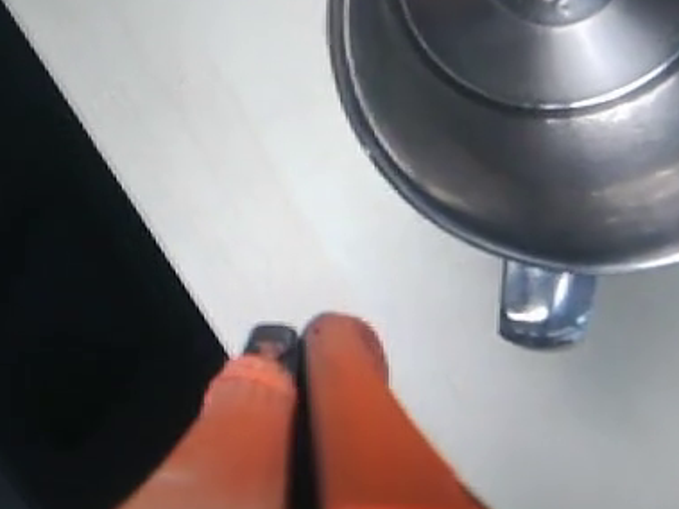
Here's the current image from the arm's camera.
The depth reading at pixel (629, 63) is 205 mm.
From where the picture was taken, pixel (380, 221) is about 241 mm away.
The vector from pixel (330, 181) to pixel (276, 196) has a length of 16 mm.
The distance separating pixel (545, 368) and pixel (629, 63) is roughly 89 mm.
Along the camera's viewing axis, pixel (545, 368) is 252 mm out.
